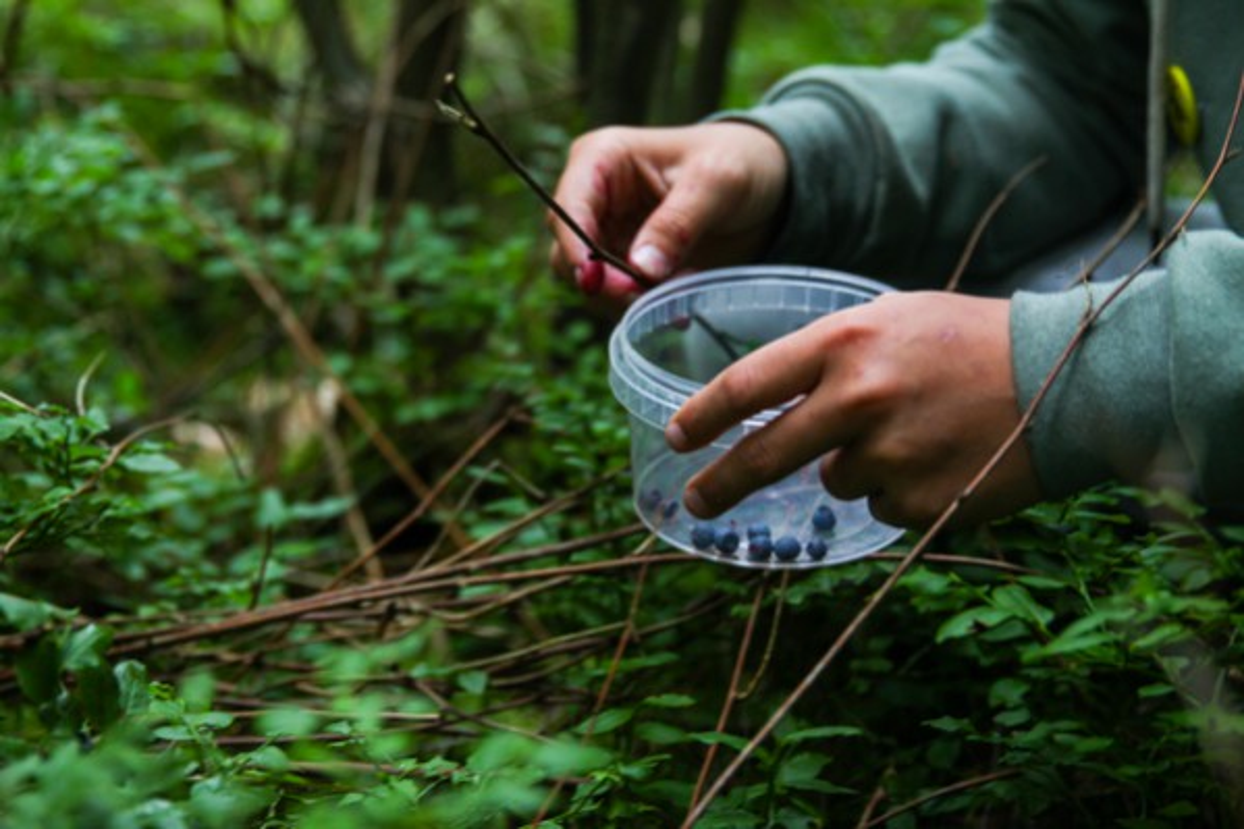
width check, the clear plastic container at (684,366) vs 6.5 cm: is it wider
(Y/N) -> Y.
